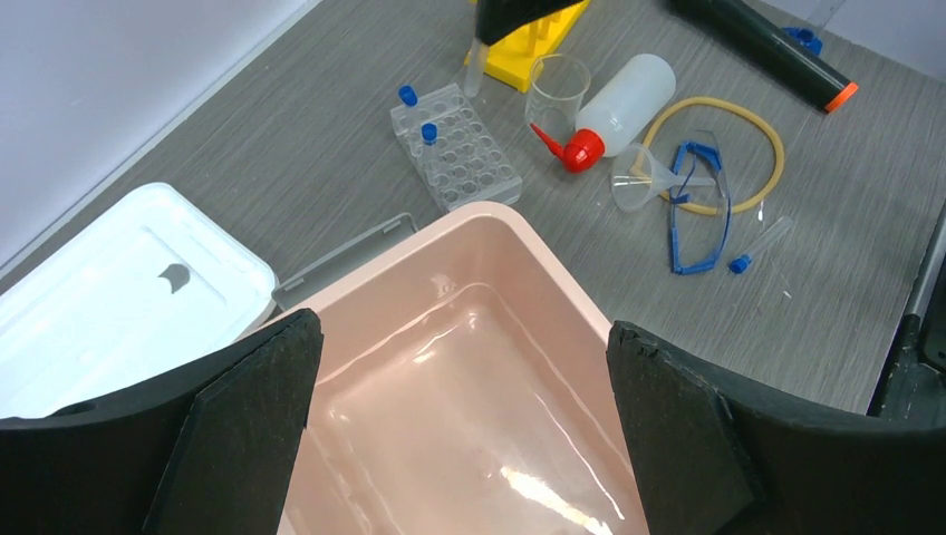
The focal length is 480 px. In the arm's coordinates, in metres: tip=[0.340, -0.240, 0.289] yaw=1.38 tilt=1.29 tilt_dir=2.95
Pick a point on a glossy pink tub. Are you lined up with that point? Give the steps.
Glossy pink tub: pixel (464, 439)
Spot straight below the gripper: (468, 424)
Gap right in the picture: about -0.003 m
Gap up in the picture: about -0.013 m
Picture right, in the arm's axes = (cos(yaw), sin(yaw)) = (cos(1.38), sin(1.38)) = (0.190, 0.982)
Picture up, in the arm's axes = (-sin(yaw), cos(yaw)) = (-0.982, 0.190)
Move = gap right * picture right + gap up * picture up = -0.003 * (0.190, 0.982) + (-0.013) * (-0.982, 0.190) = (0.012, -0.005) m
New position = tip + move = (0.340, -0.240) + (0.012, -0.005) = (0.352, -0.245) m
Length of the move = sqrt(0.012^2 + (-0.005)^2) = 0.013 m
Lined up (within 0.02 m)? 0.013 < 0.02, so yes
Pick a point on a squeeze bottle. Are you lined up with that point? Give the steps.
Squeeze bottle: pixel (631, 97)
Spot straight below the gripper: (468, 424)
Gap right in the picture: about 0.160 m
Gap up in the picture: about 0.298 m
Picture right, in the arm's axes = (cos(yaw), sin(yaw)) = (cos(1.38), sin(1.38)) = (0.190, 0.982)
Picture up, in the arm's axes = (-sin(yaw), cos(yaw)) = (-0.982, 0.190)
Move = gap right * picture right + gap up * picture up = 0.160 * (0.190, 0.982) + 0.298 * (-0.982, 0.190) = (-0.262, 0.214) m
New position = tip + move = (0.340, -0.240) + (-0.262, 0.214) = (0.078, -0.026) m
Length of the move = sqrt((-0.262)^2 + 0.214^2) = 0.338 m
Lined up (within 0.02 m)? 0.338 >= 0.02, so no
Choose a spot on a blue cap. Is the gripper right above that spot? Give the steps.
Blue cap: pixel (408, 97)
Spot straight below the gripper: (468, 424)
Gap right in the picture: about -0.051 m
Gap up in the picture: about 0.262 m
Picture right, in the arm's axes = (cos(yaw), sin(yaw)) = (cos(1.38), sin(1.38)) = (0.190, 0.982)
Picture up, in the arm's axes = (-sin(yaw), cos(yaw)) = (-0.982, 0.190)
Move = gap right * picture right + gap up * picture up = -0.051 * (0.190, 0.982) + 0.262 * (-0.982, 0.190) = (-0.267, 0.000) m
New position = tip + move = (0.340, -0.240) + (-0.267, 0.000) = (0.073, -0.240) m
Length of the move = sqrt((-0.267)^2 + 0.000^2) = 0.267 m
Lined up (within 0.02 m)? 0.267 >= 0.02, so no
